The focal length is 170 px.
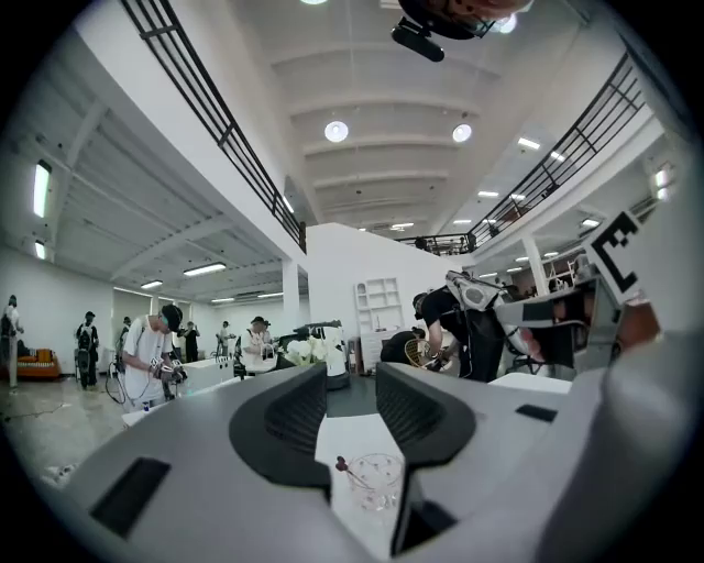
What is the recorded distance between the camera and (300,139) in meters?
4.317

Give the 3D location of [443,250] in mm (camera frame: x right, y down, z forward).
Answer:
(3869, -1350, 6401)

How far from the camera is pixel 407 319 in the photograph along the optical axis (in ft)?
12.495

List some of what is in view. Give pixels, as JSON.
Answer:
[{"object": "cup", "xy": [378, 482]}]

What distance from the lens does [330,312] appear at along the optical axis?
397.4cm

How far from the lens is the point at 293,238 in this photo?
4.092 metres

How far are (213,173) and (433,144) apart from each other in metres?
7.019

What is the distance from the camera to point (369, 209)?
27.196ft

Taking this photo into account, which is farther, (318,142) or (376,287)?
(318,142)

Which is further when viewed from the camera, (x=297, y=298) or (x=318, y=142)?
(x=318, y=142)

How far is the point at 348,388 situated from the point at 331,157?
6.948 metres

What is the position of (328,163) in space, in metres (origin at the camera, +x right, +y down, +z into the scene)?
(-0.876, -4.485, 5.446)

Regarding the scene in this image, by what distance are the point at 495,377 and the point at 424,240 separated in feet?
21.283

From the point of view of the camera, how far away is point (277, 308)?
21.749 feet

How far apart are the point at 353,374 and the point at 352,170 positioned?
6.956 metres

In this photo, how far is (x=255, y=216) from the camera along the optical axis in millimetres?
2046

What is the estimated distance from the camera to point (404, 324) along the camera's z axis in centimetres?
377.3

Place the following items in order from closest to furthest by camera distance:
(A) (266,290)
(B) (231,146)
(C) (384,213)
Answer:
1. (B) (231,146)
2. (A) (266,290)
3. (C) (384,213)
